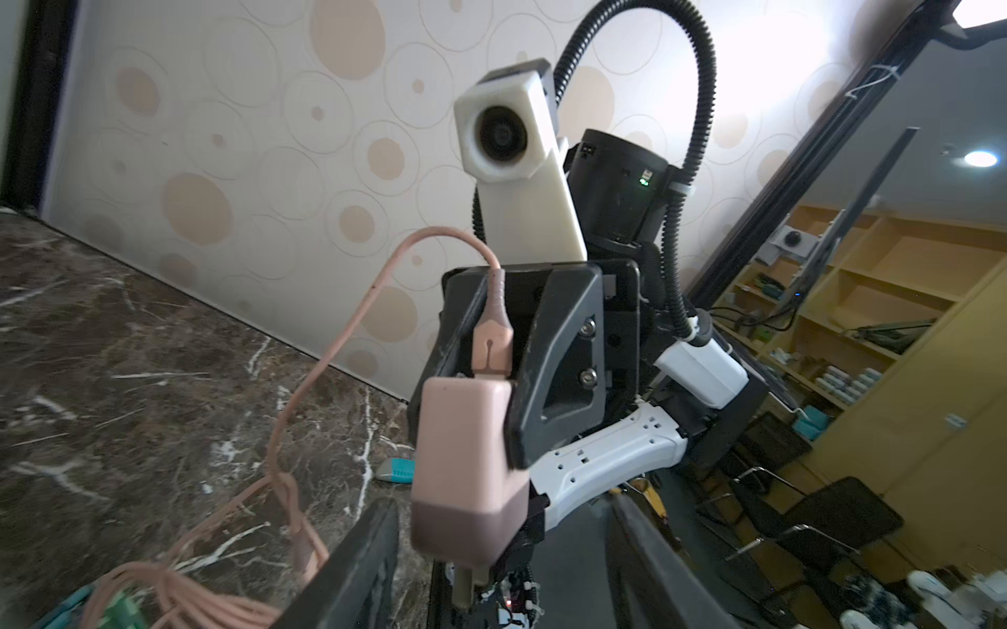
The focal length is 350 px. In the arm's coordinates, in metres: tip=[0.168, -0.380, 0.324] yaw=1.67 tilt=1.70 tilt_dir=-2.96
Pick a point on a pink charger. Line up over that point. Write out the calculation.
Pink charger: at (462, 435)
Going straight down, the gripper lands at: (495, 518)
Gap right in the image ≈ -0.017 m
Gap up in the image ≈ 0.010 m
Image right, in the arm's axes = (cos(yaw), sin(yaw)) = (cos(1.67), sin(1.67)) = (-0.099, 0.995)
Image up, in the arm's axes = (-sin(yaw), cos(yaw)) = (-0.995, -0.099)
Move = gap right · image right + gap up · image up = -0.017 · (-0.099, 0.995) + 0.010 · (-0.995, -0.099) = (-0.008, -0.018) m
New position = tip + move = (0.168, -0.380) + (-0.008, -0.018) = (0.160, -0.398) m
Distance to move = √((-0.008)² + (-0.018)²) = 0.01970 m
Already lined up (within 0.02 m)? 0.01970 < 0.02, so yes
